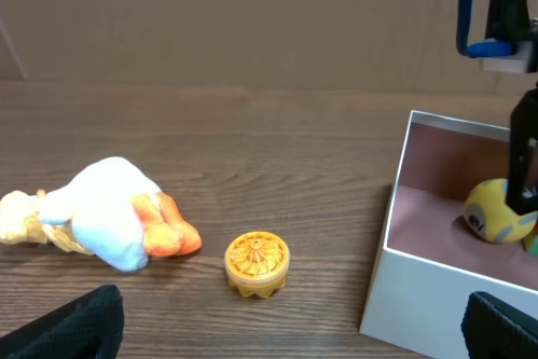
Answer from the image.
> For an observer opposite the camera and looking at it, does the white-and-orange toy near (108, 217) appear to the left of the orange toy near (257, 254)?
no
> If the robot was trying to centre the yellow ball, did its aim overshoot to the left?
yes
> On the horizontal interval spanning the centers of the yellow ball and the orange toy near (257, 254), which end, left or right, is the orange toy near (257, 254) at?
left
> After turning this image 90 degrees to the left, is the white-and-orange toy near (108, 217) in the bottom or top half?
bottom
